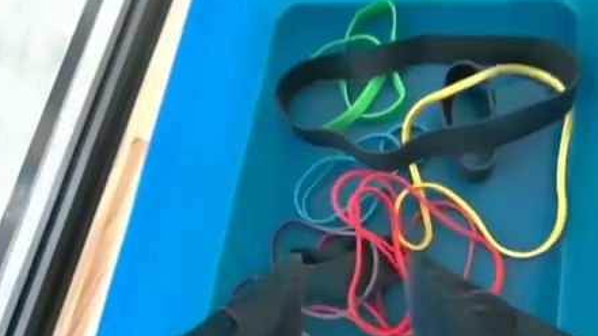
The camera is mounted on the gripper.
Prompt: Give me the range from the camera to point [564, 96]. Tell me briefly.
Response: The estimated depth of point [564, 96] from the camera is 18.4 cm.

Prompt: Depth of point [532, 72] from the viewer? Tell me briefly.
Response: Point [532, 72] appears at a camera distance of 20.6 cm.

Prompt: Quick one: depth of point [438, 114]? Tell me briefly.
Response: From the viewpoint of this photo, point [438, 114] is 21.2 cm away.

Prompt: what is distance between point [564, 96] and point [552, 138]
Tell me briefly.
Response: The segment joining point [564, 96] and point [552, 138] has a length of 2.3 cm.

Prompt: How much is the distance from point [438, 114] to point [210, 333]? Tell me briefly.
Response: Between point [438, 114] and point [210, 333], the distance is 17.6 cm.

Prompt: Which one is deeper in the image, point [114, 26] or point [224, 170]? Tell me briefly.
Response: Between point [224, 170] and point [114, 26], the one lying at greater depth is point [114, 26].

